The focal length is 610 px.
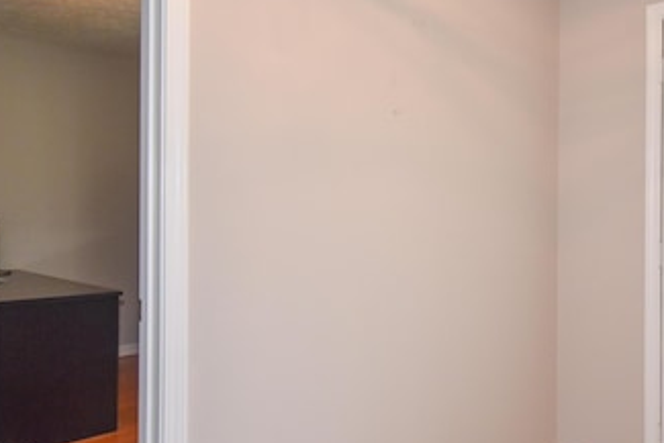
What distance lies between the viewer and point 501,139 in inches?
108

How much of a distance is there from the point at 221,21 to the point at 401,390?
4.74 ft

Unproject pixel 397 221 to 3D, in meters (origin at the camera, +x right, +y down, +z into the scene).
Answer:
(0.26, 0.00, 2.32)

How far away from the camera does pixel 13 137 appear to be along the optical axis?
17.9ft

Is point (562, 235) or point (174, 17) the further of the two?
point (562, 235)

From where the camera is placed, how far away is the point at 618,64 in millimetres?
2796

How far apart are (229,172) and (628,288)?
1971 mm

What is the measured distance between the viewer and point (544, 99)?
116 inches

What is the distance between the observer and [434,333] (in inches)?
96.8

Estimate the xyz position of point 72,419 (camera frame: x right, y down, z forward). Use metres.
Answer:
(-1.44, 1.13, 3.80)

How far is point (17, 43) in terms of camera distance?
547 centimetres

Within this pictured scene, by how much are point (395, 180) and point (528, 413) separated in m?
1.43

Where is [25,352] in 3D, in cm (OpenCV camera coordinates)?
(-164, 71, 368)

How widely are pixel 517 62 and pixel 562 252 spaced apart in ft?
3.25

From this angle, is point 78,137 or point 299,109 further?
point 78,137

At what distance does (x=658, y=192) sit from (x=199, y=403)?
214 cm

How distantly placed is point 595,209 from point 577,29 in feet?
3.04

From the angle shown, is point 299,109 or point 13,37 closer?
point 299,109

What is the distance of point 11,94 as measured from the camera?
5445 mm

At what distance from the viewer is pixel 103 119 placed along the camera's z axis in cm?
592

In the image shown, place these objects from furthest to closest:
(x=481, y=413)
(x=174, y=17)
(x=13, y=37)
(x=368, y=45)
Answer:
(x=13, y=37) → (x=481, y=413) → (x=368, y=45) → (x=174, y=17)

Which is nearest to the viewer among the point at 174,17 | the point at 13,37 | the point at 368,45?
the point at 174,17

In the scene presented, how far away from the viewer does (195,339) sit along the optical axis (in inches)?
70.3
